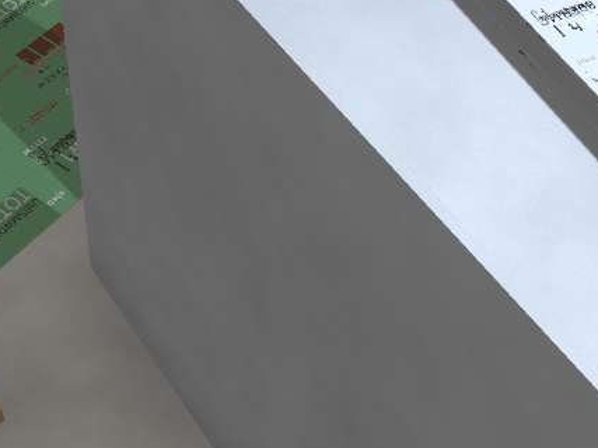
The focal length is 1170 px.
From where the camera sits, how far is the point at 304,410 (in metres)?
0.443

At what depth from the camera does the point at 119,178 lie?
0.523 m

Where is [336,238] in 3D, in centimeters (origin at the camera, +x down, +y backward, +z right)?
(0.4, -35.6, 1.1)

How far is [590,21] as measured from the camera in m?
0.334

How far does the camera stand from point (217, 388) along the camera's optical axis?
0.528 meters

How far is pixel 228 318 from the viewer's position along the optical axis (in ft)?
1.554

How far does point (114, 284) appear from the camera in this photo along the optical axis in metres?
0.610

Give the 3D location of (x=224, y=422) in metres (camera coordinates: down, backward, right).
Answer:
(0.092, -0.540, -0.034)

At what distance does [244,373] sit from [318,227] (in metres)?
0.139

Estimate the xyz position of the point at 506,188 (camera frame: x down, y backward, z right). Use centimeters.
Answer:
(-0.9, -30.8, 5.4)

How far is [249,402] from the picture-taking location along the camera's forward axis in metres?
0.496

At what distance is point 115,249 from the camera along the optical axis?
0.579 meters

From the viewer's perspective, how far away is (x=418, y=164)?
0.311 meters
